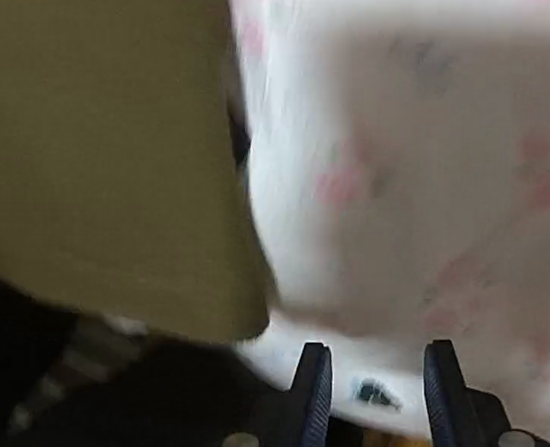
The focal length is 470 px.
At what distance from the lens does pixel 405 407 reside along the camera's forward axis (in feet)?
0.627

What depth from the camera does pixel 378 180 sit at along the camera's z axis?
153mm

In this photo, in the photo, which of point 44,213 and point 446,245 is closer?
point 446,245

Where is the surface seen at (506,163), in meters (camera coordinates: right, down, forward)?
(0.072, -0.019, 0.135)

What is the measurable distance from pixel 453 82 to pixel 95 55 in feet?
0.457

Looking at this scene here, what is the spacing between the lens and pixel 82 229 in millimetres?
216

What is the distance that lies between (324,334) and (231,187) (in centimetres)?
7.0

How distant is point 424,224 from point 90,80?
145 millimetres

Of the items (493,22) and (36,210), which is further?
(36,210)

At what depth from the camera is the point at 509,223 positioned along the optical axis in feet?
0.466

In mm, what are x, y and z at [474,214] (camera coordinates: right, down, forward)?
(65, -3, 145)

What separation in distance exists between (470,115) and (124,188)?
0.460 feet

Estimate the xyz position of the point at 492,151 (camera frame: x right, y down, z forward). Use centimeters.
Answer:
(6.7, -2.3, 13.5)

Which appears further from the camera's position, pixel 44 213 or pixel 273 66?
pixel 44 213

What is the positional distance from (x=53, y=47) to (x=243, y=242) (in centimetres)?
12.2

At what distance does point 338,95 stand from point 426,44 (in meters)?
0.032

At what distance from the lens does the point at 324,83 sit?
0.145 metres

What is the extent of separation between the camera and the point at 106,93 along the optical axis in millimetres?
180

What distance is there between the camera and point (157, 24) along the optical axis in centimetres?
16.1

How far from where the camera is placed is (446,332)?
0.168 metres

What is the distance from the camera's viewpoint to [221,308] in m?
0.199
